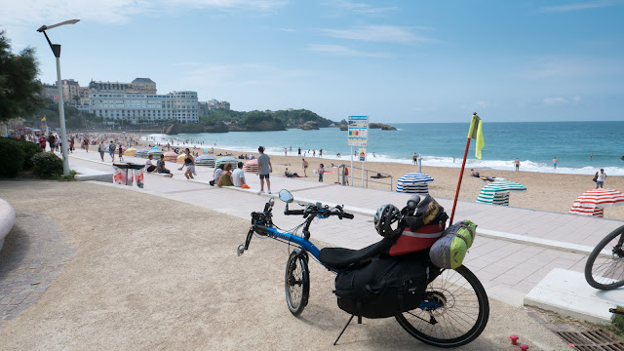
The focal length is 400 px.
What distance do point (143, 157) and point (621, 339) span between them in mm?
35173

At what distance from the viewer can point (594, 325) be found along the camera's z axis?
372 centimetres

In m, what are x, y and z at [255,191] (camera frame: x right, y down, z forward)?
(-1.81, 0.52, 12.83)

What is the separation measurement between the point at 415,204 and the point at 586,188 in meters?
30.1

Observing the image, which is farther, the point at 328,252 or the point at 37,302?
the point at 37,302

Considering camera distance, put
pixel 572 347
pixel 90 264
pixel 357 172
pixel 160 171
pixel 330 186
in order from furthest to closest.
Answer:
1. pixel 357 172
2. pixel 160 171
3. pixel 330 186
4. pixel 90 264
5. pixel 572 347

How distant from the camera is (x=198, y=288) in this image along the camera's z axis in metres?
4.83

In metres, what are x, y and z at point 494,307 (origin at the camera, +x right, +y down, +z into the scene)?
(1.91, 1.38, 4.16)

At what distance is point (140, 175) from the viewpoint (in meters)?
14.4

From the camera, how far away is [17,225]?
24.1ft

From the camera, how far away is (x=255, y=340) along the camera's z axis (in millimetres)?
3562

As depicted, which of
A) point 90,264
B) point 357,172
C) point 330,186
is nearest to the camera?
point 90,264

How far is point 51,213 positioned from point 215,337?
6868 mm

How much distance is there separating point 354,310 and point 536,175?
3831 centimetres

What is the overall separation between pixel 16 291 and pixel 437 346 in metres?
4.83

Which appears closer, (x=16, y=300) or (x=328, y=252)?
(x=328, y=252)

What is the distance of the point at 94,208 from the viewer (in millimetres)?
9250

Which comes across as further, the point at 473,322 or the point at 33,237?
the point at 33,237

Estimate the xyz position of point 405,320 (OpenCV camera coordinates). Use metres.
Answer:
(0.82, 1.28, 3.52)

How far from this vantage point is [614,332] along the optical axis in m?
3.56

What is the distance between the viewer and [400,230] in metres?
3.13

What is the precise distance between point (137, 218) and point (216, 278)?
404cm

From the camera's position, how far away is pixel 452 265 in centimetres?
293
